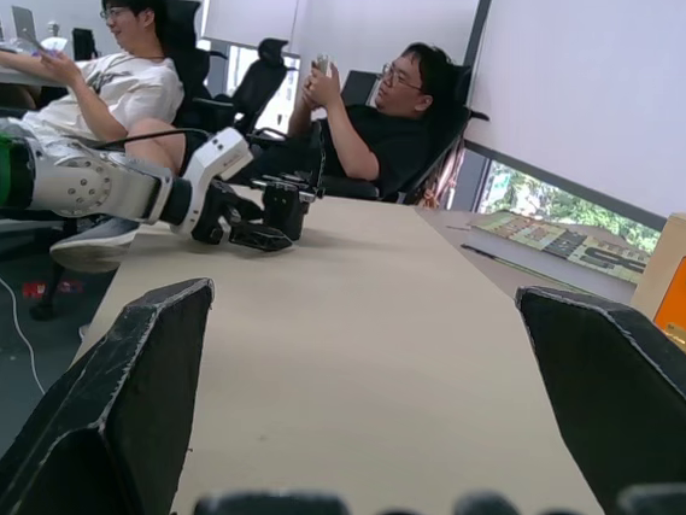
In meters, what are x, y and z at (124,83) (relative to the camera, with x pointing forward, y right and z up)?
(1.413, -0.666, 0.530)

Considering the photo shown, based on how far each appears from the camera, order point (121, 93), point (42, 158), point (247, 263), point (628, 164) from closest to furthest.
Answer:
1. point (42, 158)
2. point (247, 263)
3. point (628, 164)
4. point (121, 93)

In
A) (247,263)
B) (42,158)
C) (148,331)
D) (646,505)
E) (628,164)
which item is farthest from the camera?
(628,164)

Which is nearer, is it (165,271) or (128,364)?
(128,364)

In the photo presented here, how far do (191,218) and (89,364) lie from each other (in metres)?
0.42

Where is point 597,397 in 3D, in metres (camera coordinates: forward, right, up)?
(0.078, 0.041, -0.023)

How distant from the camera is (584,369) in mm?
81

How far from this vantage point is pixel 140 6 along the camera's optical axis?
4.656 ft

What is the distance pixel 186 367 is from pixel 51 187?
1.234 ft

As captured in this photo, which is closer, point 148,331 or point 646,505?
point 646,505

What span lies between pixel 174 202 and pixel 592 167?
961mm

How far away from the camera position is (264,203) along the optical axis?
515 millimetres

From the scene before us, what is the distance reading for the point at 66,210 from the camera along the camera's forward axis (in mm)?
410

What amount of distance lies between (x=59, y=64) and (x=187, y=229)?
1.32 m

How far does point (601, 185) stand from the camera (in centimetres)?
103.7

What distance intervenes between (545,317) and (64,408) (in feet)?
0.27

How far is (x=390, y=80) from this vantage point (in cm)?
142.6

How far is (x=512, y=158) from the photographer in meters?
1.30

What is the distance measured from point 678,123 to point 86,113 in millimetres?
1496

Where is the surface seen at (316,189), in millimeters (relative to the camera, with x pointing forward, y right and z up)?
(532, -30, 76)

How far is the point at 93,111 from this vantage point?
53.78 inches

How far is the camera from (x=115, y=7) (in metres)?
1.41

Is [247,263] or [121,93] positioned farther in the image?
[121,93]
